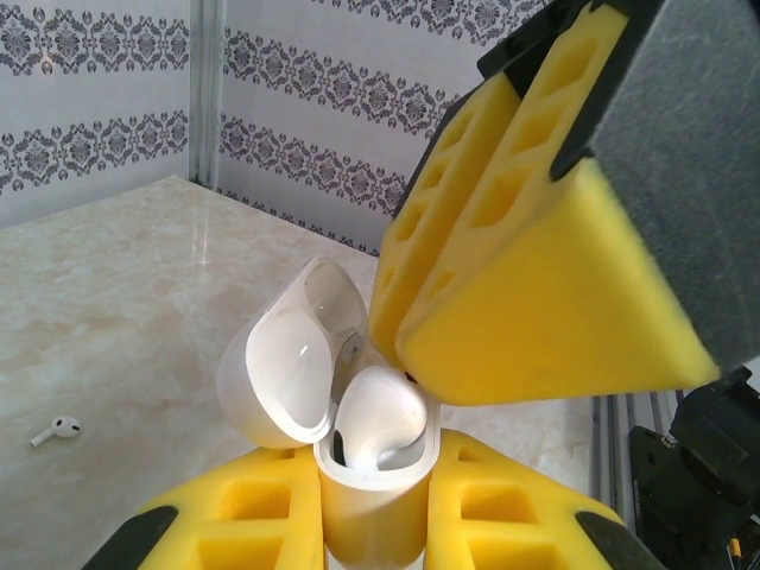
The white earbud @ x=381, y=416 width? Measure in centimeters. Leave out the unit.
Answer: 1.3
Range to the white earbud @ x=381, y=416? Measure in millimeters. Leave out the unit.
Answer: 75
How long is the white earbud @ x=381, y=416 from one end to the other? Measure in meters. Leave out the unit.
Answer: 0.018
